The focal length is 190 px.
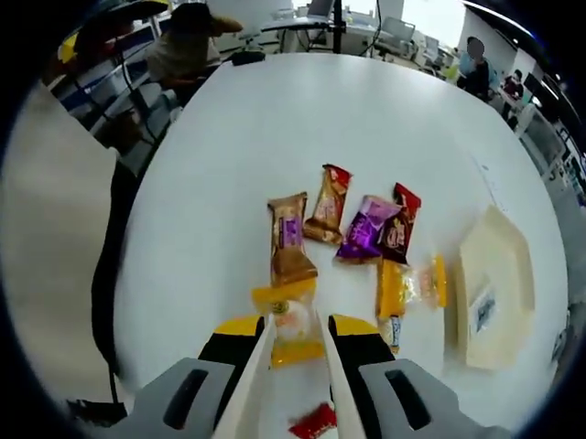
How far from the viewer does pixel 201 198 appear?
0.20 meters

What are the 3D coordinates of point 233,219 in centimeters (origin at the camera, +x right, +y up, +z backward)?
(-6.3, 0.6, -19.1)

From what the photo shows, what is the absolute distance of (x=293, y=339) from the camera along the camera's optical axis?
129mm

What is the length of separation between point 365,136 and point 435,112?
0.784 feet

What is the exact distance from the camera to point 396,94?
0.30 metres

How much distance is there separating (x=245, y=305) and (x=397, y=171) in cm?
22.6

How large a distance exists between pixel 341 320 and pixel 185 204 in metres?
0.20

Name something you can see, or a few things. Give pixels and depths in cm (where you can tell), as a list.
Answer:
- red packet (400, 222): 16.7 cm
- yellow-wrapped pastry (291, 322): 13.3 cm
- white table (229, 165): 22.2 cm
- orange-brown packet (329, 204): 17.9 cm
- brown packet (289, 240): 15.9 cm
- container (495, 289)

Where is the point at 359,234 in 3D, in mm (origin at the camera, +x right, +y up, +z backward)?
(54, -7, -160)

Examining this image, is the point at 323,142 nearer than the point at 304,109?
Yes

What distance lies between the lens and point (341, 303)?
0.15m

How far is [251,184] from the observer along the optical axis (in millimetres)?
208

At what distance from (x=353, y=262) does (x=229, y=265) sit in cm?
11.3

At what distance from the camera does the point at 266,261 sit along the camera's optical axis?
17.3cm

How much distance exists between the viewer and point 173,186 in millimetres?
215

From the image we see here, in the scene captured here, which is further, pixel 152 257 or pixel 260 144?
pixel 260 144

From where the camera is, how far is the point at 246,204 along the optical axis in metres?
0.20

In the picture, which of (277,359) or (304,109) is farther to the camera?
(304,109)
